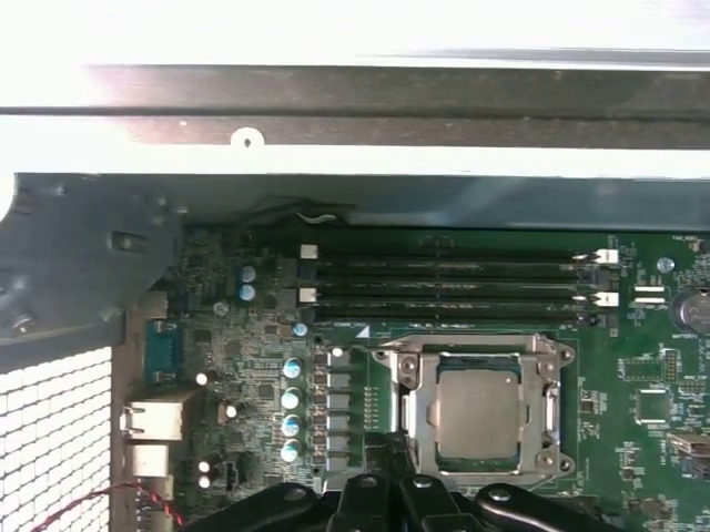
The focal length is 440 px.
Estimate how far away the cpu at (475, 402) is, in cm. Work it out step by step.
True span ≈ 4.4 cm
Edge pixels: (475, 369), (475, 459)
Apparent span = 459 − 369 = 90 px
Distance from the camera = focal length × true span ÷ apparent span = 440 × 4.4 ÷ 90 = 21.5 cm
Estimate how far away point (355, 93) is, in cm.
7.4
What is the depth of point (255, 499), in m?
0.096
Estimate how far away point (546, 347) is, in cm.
22.0
